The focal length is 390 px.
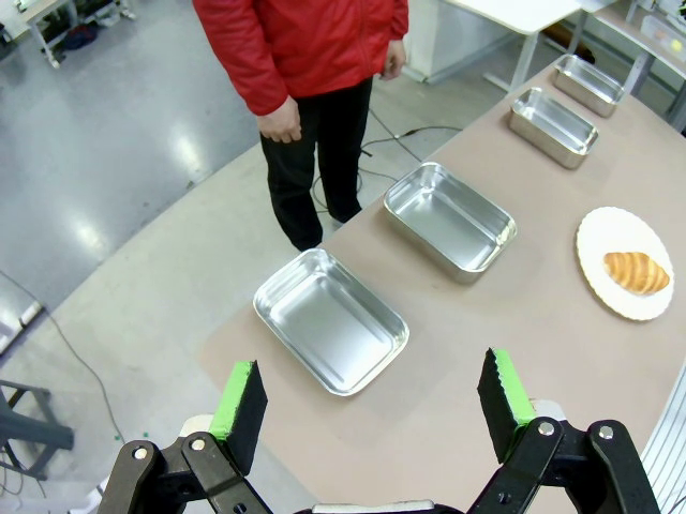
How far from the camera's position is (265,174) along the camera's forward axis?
1.828m

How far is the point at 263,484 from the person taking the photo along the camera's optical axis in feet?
3.759

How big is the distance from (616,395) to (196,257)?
1.582 meters

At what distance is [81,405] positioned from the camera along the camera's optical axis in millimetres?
1294

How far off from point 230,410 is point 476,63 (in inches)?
106.39

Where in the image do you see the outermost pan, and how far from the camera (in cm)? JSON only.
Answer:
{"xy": [332, 321], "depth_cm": 53.2}

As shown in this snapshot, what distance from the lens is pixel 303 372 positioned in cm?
49.8

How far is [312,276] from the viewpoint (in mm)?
553

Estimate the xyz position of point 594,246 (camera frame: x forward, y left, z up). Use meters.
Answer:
(0.567, -0.428, 0.027)

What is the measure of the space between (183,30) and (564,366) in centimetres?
346.2

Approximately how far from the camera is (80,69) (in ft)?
8.454

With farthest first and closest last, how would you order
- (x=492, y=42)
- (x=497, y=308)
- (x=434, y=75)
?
(x=492, y=42) > (x=434, y=75) > (x=497, y=308)

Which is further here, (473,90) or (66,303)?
(473,90)

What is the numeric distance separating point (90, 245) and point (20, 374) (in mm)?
748

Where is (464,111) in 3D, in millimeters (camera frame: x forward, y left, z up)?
(2002, -682, 848)

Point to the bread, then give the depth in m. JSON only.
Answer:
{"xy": [637, 272], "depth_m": 0.508}

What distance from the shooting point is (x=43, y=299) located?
60.08 inches

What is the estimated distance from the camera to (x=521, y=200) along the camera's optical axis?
2.053 feet

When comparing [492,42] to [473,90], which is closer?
[473,90]
